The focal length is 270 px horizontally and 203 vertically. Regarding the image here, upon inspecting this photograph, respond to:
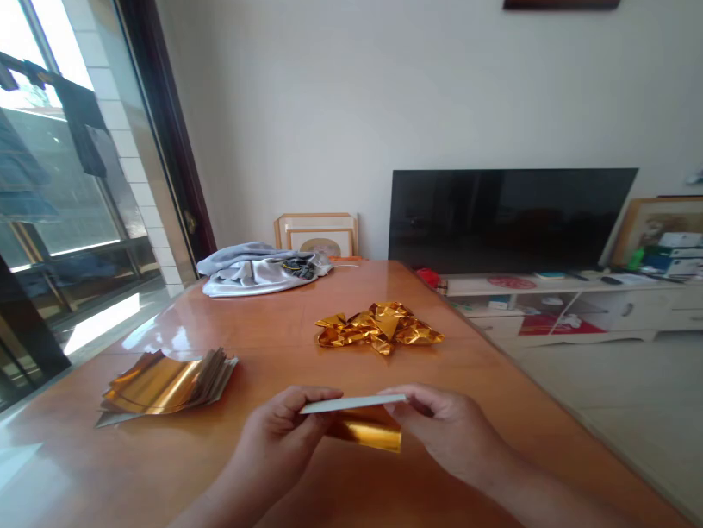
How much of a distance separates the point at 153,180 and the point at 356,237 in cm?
105.7

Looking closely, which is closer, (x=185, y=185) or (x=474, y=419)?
(x=474, y=419)

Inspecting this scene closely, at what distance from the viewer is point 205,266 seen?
1.001 meters

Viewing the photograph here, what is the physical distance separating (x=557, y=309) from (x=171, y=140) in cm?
253.8

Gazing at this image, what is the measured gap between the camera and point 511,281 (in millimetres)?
1582

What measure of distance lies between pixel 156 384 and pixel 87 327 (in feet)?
8.625

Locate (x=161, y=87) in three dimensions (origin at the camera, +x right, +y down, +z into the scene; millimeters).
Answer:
(-751, -924, 1117)

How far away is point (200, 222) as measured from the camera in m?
1.387

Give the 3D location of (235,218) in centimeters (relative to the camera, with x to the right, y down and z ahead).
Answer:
(-69.3, -35.8, 163.8)

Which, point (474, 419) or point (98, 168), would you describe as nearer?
point (474, 419)

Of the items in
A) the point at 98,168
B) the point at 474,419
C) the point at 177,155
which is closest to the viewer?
the point at 474,419

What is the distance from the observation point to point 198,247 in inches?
54.87

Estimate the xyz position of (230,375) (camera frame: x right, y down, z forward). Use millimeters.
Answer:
(-206, 253, 451)

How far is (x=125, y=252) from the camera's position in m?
3.004

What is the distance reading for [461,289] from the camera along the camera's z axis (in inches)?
57.99

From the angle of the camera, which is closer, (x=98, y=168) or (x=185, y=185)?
(x=185, y=185)

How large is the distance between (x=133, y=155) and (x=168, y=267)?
72.7cm

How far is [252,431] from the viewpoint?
23.8cm

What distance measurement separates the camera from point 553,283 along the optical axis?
1591 mm

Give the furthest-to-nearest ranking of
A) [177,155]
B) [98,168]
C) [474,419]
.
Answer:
[98,168], [177,155], [474,419]

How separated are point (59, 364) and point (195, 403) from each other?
618mm

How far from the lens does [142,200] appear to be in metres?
1.334

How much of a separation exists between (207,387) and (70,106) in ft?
9.021
